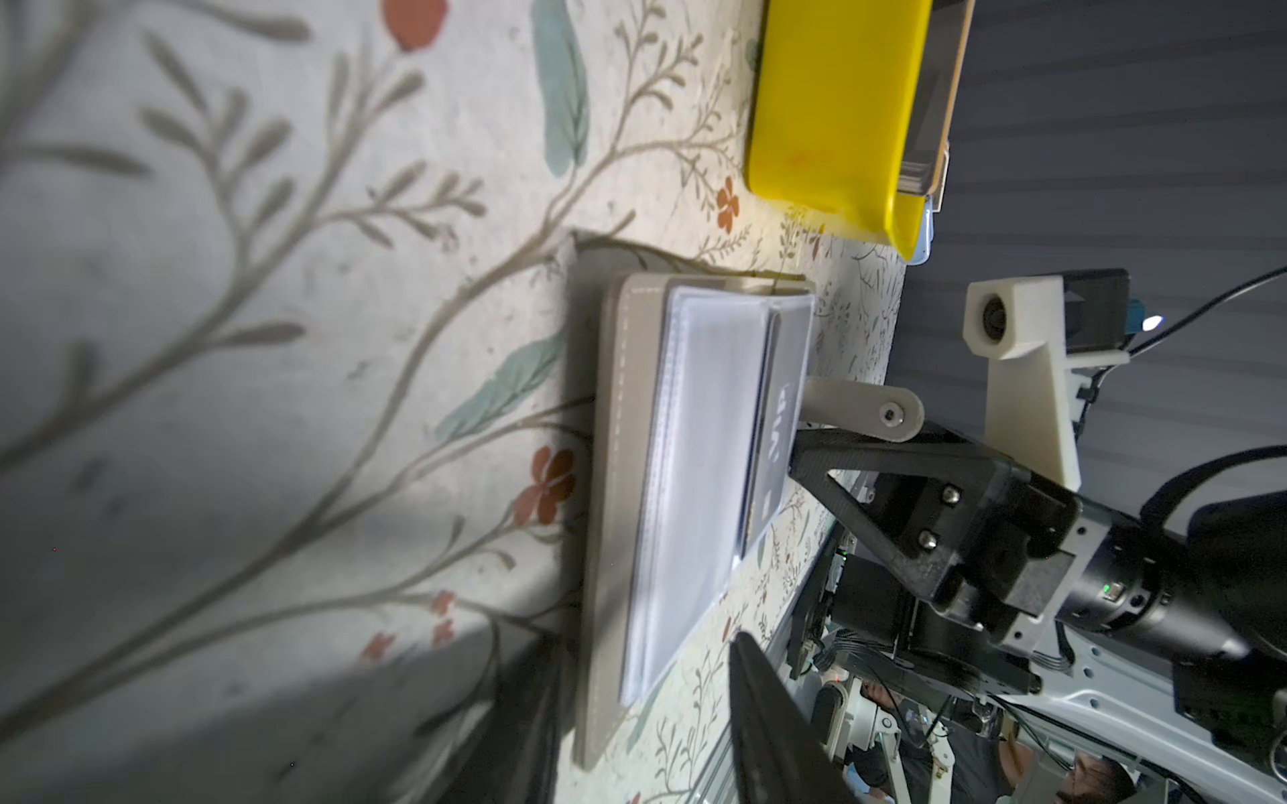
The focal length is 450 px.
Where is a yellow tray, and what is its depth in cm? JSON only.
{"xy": [842, 48], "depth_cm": 10.7}
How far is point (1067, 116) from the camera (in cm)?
50.2
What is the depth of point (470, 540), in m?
0.073
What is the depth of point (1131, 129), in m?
0.477
